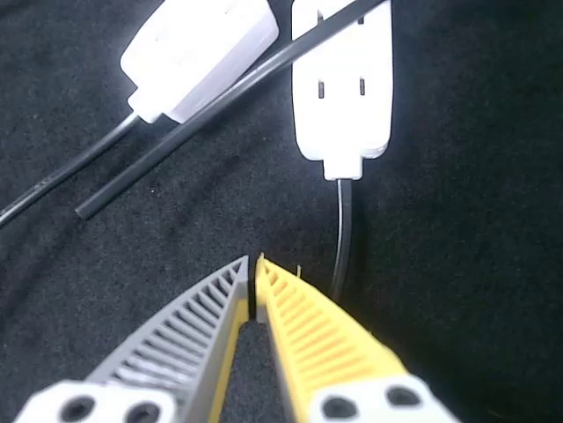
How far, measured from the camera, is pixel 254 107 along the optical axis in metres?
0.144

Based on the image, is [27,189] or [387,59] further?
[27,189]

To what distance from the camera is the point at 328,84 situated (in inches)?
4.37

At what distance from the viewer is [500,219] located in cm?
12.5

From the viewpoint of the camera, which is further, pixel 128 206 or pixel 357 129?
pixel 128 206

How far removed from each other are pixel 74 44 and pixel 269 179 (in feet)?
0.320

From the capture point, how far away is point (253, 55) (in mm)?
139

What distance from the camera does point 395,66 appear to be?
0.135 metres

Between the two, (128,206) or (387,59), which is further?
(128,206)

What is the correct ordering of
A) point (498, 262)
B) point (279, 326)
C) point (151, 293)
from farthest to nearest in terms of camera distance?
1. point (151, 293)
2. point (498, 262)
3. point (279, 326)

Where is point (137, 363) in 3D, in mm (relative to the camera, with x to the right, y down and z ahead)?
(-28, 33, 84)

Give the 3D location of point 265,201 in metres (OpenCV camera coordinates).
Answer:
(-0.002, -0.002, 0.140)

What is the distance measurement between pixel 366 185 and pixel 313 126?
0.035m

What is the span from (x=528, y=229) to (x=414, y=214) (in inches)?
1.31

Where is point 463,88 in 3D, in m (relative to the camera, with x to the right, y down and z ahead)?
(0.062, -0.038, 0.131)

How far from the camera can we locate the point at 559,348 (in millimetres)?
119

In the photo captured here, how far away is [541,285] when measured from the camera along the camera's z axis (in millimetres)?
121

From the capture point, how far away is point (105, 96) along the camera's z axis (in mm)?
156

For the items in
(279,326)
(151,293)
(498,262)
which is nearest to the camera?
(279,326)

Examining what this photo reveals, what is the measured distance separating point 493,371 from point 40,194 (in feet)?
0.549

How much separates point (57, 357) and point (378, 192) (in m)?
0.131

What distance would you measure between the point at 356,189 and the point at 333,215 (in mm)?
12

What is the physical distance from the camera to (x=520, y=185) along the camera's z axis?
0.125 metres
